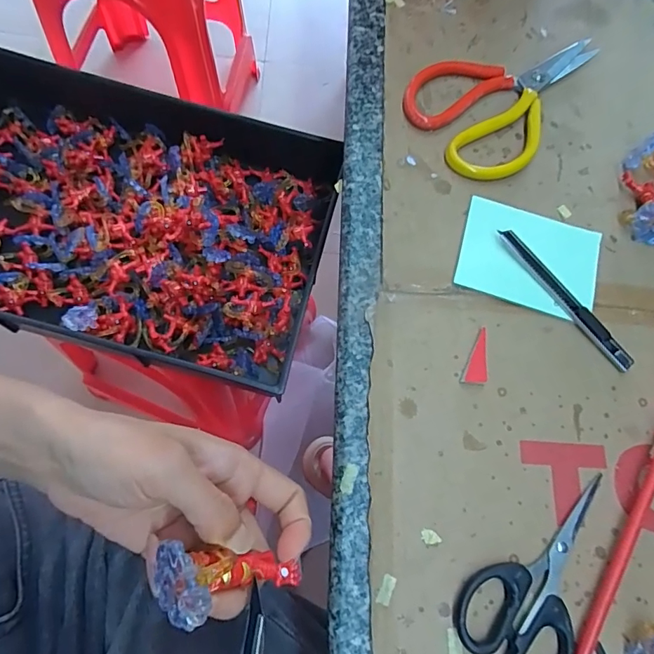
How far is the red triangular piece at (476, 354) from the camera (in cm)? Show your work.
Endpoints: (485, 328), (469, 384)
Real size ≈ 3.9 cm
Size in the image = √((485 - 469)² + (384 - 328)²) = 58 px
Focal length ≈ 450 px
Distance from the camera = focal length · real size / size in the image = 450 · 3.9 / 58 = 30.3 cm
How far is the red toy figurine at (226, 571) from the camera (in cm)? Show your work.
Endpoints: (154, 563), (300, 581)
Real size ≈ 6.1 cm
Size in the image = √((300 - 154)² + (581 - 563)²) = 147 px
Distance from the camera = focal length · real size / size in the image = 450 · 6.1 / 147 = 18.7 cm
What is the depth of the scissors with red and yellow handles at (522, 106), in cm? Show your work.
Endpoints: (407, 84), (596, 55)
Real size ≈ 15.6 cm
Size in the image = √((596 - 407)² + (84 - 55)²) = 191 px
Distance from the camera = focal length · real size / size in the image = 450 · 15.6 / 191 = 36.8 cm
